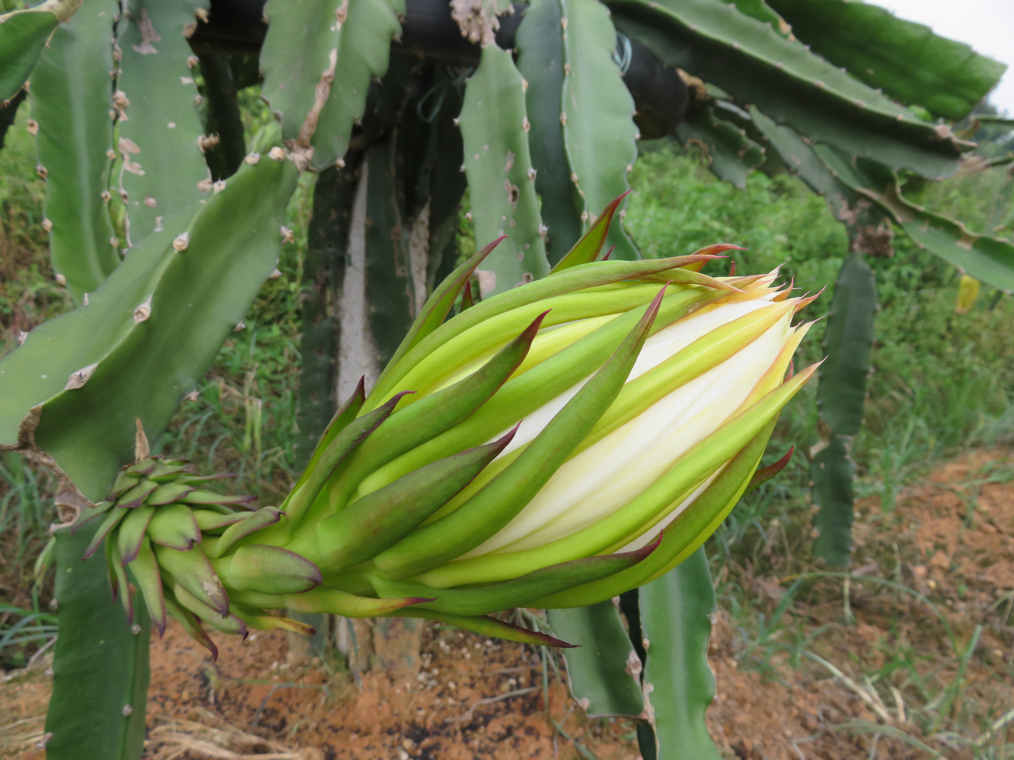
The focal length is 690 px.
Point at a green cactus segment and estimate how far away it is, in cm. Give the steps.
Position in the image: (844, 406)
Edges: (828, 561), (856, 254)
Size in the image = sqrt((856 - 828)^2 + (561 - 254)^2) = 308 px
Physical size: about 32.9 cm
Distance = focal length * physical size / size in the image = 690 * 32.9 / 308 = 73.7 cm
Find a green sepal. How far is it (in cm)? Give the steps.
Position in the image: (516, 301)
Edges: (367, 398), (711, 255)
Size in the image = sqrt((711 - 367)^2 + (398 - 255)^2) = 373 px
Physical size: about 11.4 cm
Distance = focal length * physical size / size in the image = 690 * 11.4 / 373 = 21.1 cm
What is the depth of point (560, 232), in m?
0.398
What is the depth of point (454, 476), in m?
0.182
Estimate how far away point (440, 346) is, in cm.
21.4
